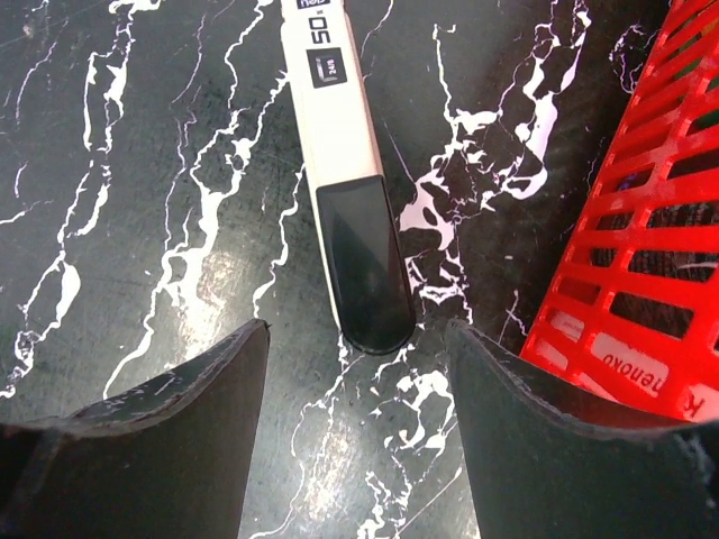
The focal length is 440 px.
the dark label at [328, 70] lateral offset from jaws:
1.1cm left
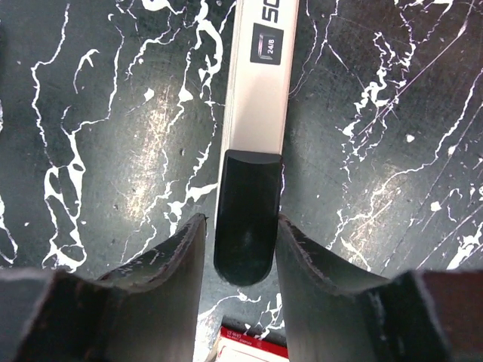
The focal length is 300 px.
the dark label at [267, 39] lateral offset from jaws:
1.2cm right
